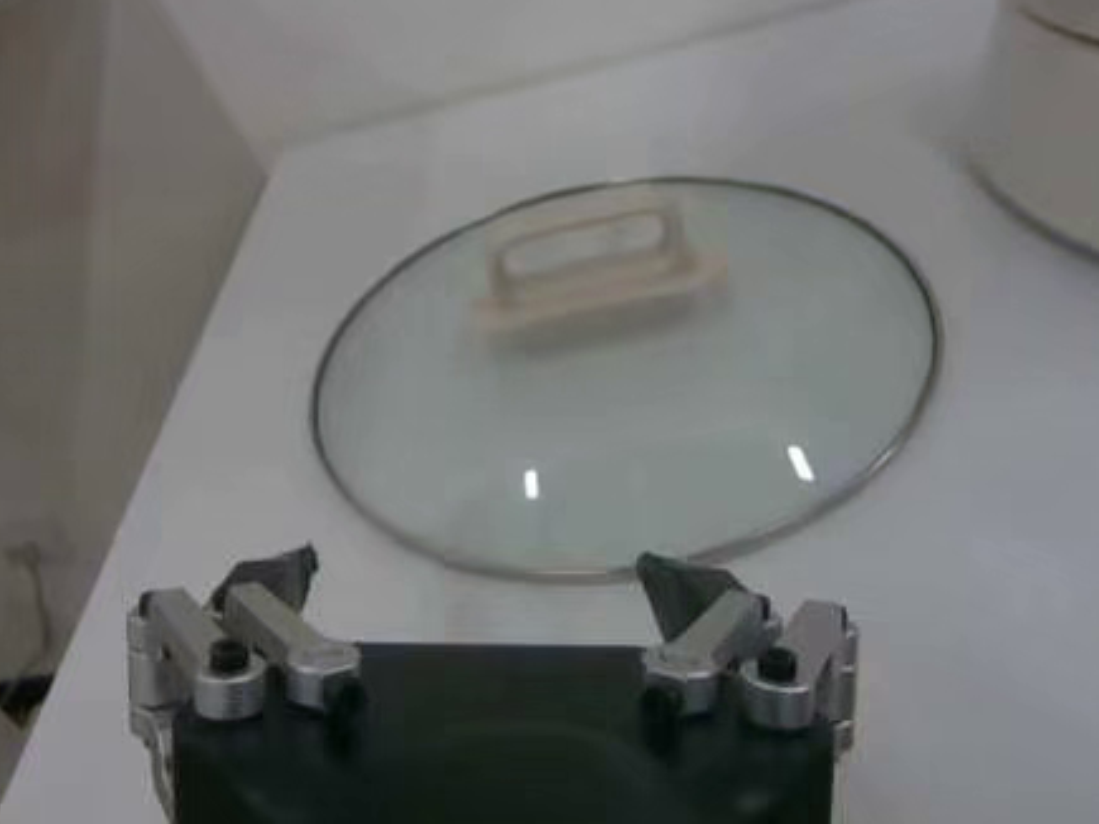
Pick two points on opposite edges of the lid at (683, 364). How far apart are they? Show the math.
Actual size ≈ 27.3 cm
Opposite edges: (314, 436), (937, 315)
Size in pixels = √((937 - 314)² + (436 - 315)²) = 635 px
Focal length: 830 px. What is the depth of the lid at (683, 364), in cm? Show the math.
Depth = focal length × actual size / size in pixels = 830 × 27.3 / 635 = 35.7 cm
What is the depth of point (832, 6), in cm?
62.4
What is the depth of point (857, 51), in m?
0.55
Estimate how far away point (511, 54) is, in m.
0.66
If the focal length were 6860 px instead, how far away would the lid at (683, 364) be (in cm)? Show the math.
Depth = focal length × actual size / size in pixels = 6860 × 27.3 / 635 = 294.9 cm
